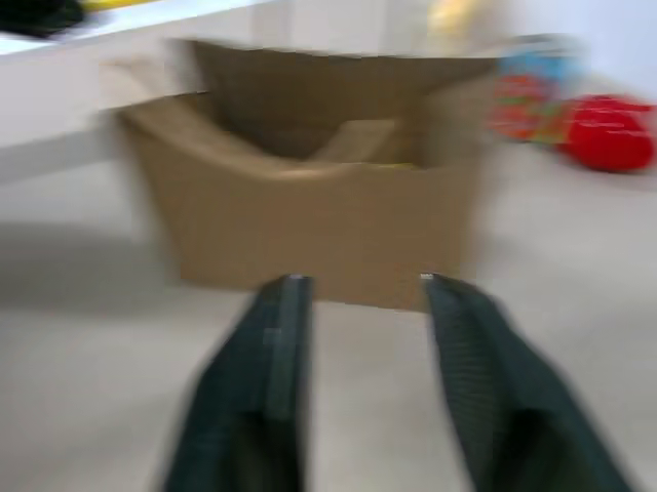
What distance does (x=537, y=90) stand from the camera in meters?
0.371

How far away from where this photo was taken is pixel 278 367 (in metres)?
0.061

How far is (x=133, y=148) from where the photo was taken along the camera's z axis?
216mm

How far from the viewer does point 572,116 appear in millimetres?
361

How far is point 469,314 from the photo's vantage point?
0.241 ft

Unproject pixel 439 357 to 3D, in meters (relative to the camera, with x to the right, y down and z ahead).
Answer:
(0.024, 0.024, 0.084)

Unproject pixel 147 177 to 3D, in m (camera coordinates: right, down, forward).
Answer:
(-0.100, -0.038, 0.227)

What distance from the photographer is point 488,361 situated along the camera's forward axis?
6.5 centimetres

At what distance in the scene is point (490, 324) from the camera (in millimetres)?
69

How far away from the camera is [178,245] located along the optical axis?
0.255 m

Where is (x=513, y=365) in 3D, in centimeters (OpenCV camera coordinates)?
(3.0, 1.9, 6.3)

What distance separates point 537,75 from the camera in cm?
36.4
